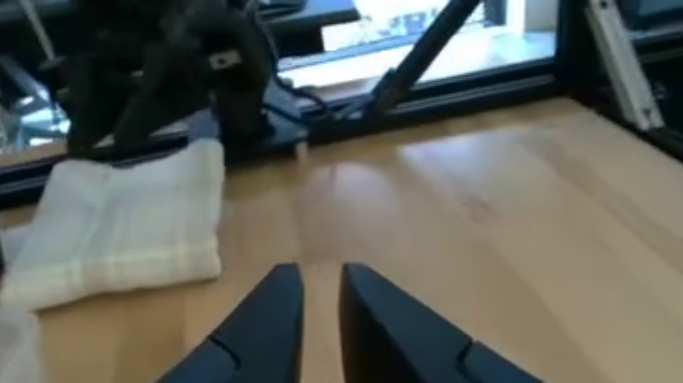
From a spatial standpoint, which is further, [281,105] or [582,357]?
[281,105]

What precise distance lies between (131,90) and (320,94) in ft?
0.952

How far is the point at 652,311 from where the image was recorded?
1.294 feet

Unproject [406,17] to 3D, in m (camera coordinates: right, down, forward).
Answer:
(0.337, -0.929, 3.283)

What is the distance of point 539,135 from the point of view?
61.6cm

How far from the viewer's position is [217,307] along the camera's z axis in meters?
0.429

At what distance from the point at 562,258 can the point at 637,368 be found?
10.3 centimetres

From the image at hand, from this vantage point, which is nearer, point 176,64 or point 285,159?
point 176,64

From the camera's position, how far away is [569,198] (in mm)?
511

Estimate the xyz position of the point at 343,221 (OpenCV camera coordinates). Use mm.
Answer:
(0, 25, 514)

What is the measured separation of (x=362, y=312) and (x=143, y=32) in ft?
1.297

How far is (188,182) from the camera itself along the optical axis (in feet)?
1.673

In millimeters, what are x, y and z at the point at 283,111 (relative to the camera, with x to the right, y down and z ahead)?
(-65, -87, 653)

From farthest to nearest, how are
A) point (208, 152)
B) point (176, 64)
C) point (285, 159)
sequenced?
point (285, 159), point (208, 152), point (176, 64)

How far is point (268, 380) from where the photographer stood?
0.064 metres

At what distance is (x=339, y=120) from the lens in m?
0.638

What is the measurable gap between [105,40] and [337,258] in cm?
24.0

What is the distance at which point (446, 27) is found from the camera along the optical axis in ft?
2.021

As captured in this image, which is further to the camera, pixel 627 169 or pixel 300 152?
pixel 300 152

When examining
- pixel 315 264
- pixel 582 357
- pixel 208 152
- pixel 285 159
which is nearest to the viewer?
pixel 582 357

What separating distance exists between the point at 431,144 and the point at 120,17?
1.073 feet

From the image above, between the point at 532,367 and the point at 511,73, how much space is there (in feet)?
1.384

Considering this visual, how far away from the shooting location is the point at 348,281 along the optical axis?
0.320 feet
